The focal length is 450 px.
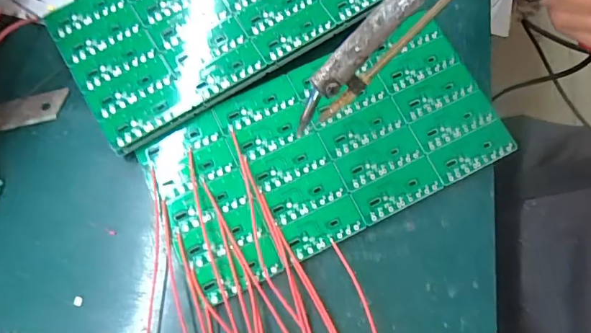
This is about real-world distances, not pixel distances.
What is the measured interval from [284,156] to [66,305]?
0.449ft

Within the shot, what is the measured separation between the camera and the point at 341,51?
19.7cm

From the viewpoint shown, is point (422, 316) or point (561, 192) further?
point (561, 192)

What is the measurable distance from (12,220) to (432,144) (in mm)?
235

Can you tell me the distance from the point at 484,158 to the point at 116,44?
0.725ft

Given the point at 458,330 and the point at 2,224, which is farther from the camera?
the point at 2,224

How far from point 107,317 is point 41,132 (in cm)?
11.4

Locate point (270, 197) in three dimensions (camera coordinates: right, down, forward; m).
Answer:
(-0.013, 0.016, 0.246)

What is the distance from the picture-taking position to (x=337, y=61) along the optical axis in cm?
19.8

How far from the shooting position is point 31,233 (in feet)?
0.83

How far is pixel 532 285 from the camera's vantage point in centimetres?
34.8

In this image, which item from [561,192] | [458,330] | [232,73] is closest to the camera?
[458,330]

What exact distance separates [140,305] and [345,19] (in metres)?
0.19

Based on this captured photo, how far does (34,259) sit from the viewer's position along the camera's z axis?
9.85 inches

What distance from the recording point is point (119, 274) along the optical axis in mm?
247

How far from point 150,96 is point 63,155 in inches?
2.44

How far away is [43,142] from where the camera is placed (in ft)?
0.89

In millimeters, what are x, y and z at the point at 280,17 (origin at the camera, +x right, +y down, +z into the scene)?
(-8, -89, 264)

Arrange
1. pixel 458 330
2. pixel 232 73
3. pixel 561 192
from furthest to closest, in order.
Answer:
pixel 561 192
pixel 232 73
pixel 458 330

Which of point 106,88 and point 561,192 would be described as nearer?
point 106,88

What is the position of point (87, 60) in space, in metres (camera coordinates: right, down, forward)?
(-0.119, -0.061, 0.264)

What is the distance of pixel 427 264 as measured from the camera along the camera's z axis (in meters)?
0.24

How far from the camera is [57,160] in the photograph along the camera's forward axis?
0.27 meters
